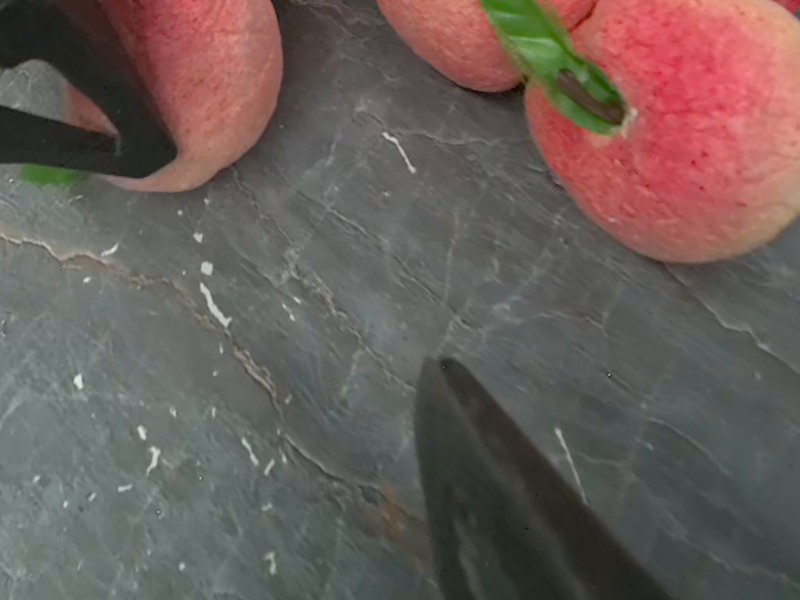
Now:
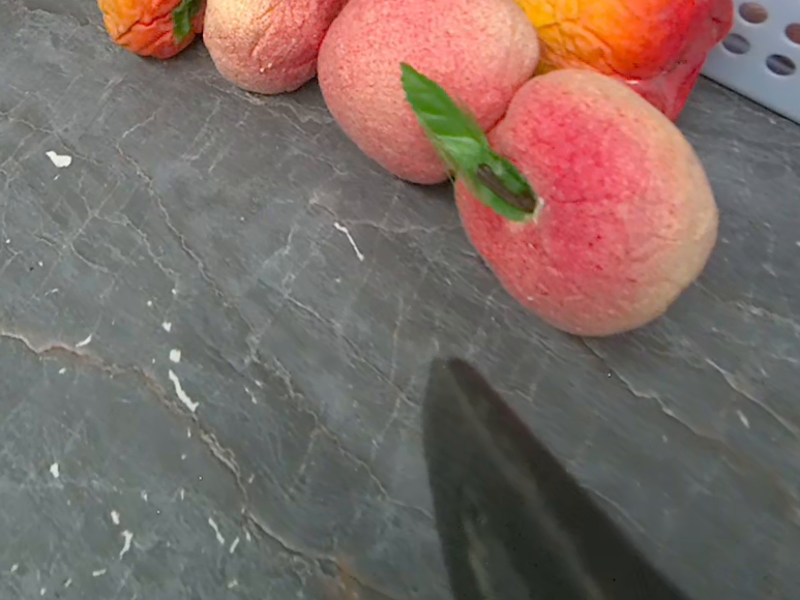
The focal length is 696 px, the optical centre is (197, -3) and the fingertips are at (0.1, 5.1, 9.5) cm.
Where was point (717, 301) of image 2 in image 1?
out of view
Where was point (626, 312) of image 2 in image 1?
[729, 239]
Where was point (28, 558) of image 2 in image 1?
[51, 469]
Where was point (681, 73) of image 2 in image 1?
out of view
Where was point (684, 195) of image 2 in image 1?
out of view
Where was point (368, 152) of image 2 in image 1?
[425, 56]
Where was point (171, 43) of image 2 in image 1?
out of view
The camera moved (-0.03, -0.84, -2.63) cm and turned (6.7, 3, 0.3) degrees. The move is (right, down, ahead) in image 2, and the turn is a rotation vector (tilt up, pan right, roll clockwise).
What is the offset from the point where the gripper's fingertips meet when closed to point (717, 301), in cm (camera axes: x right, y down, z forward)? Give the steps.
Match in image 1: out of view, so can't triangulate
Estimated depth ≈ 22.0 cm
Right of the camera ≈ 16.5 cm
Down from the camera ≈ 9.0 cm
Offset = (right, down, depth) - fingertips = (16.5, 9.0, 22.0) - (0.1, 5.1, 9.5) = (16.4, 3.9, 12.5) cm
Between the fingers? no
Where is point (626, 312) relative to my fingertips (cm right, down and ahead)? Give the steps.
Match in image 1: (729, 239)
Lens distortion: small
Without the rotation = (729, 239) rotated by (-6.7, -3, -0.3) degrees = (698, 320)
Parallax in x = 698 - 626 = 72 px
Pixels from centre = 698 - 197 = 501 px
Depth = (focal length · move right - pixels from centre · move ahead) / parallax = (696 · (-0.03) - 501 · (-2.63)) / 72 = (-20.88 - (-1317.63)) / 72 = 1296.75 / 72 = 18.0 cm
Right of the camera ≈ 11.1 cm
Down from the camera ≈ 7.7 cm
Offset = (right, down, depth) - fingertips = (11.1, 7.7, 18.0) - (0.1, 5.1, 9.5) = (11.0, 2.6, 8.5) cm
Between the fingers? no
